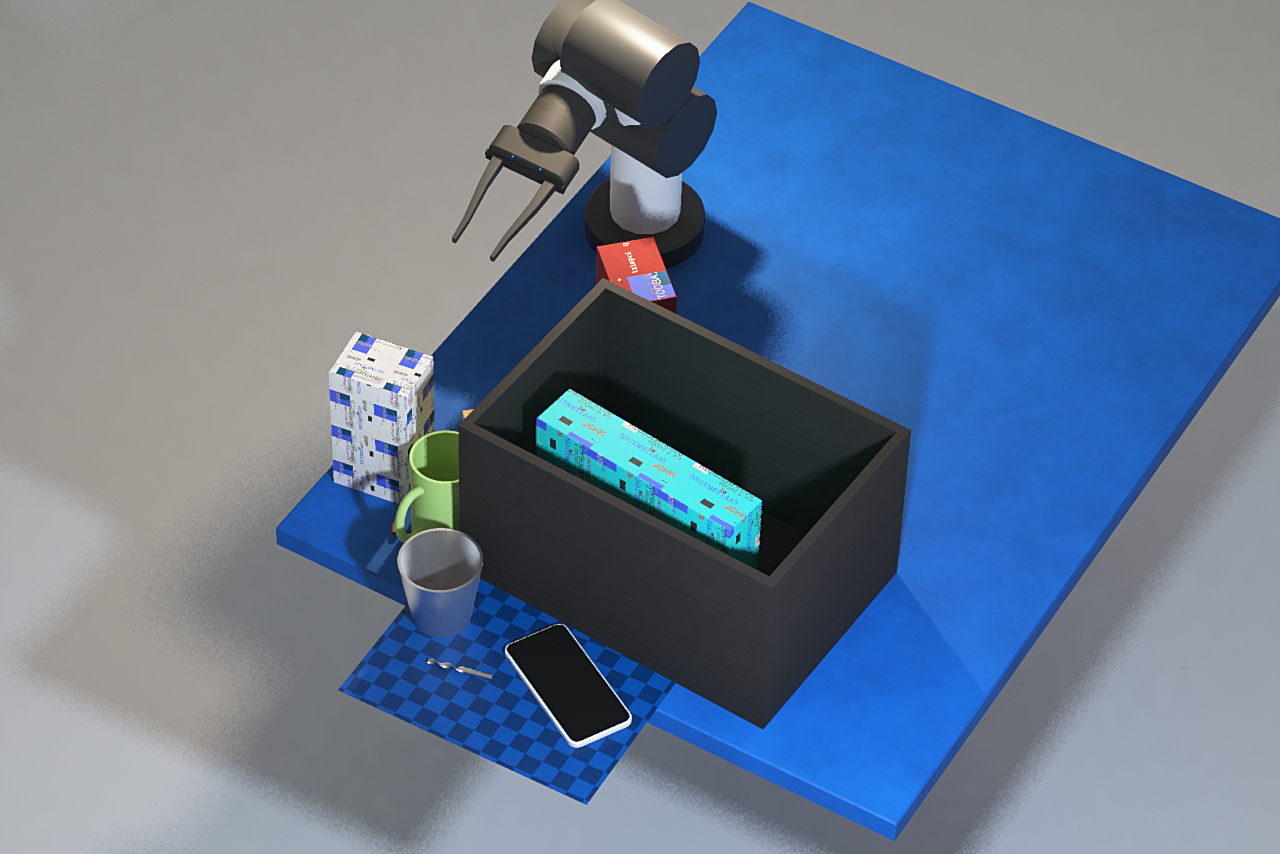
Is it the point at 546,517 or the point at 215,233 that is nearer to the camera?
the point at 546,517

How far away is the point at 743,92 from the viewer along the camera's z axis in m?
4.86

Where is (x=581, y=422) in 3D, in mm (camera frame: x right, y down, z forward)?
(-60, -5, 4216)

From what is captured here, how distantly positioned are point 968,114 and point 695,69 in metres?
0.49

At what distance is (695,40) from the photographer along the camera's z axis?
5888 millimetres

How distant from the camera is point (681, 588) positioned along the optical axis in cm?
413.4

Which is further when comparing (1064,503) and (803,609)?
(1064,503)

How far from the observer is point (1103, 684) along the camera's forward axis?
16.690 ft

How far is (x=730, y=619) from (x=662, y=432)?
1.191 ft

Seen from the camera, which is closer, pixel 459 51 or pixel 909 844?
pixel 909 844

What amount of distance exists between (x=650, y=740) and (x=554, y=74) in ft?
3.06

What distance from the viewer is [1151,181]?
187.97 inches

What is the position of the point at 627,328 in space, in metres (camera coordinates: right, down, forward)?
(-0.013, -0.104, 4.345)

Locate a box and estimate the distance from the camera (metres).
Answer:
(379, 414), 4.314 metres

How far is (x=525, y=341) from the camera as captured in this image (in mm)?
4576

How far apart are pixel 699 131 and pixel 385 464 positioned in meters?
0.53

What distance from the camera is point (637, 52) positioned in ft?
14.50

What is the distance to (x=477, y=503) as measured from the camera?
13.950 feet
